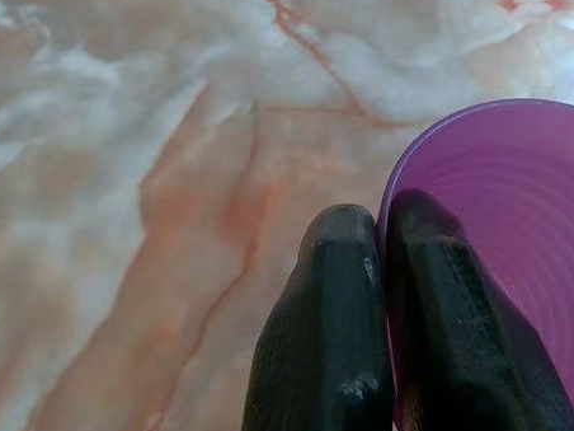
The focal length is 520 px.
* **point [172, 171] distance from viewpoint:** 19 cm
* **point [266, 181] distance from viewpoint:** 19 cm
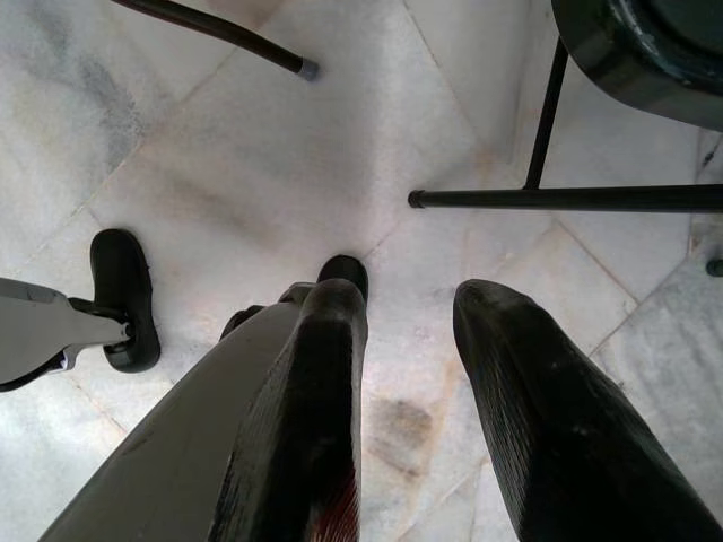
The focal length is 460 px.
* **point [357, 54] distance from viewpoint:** 60 cm
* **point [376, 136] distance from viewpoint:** 61 cm
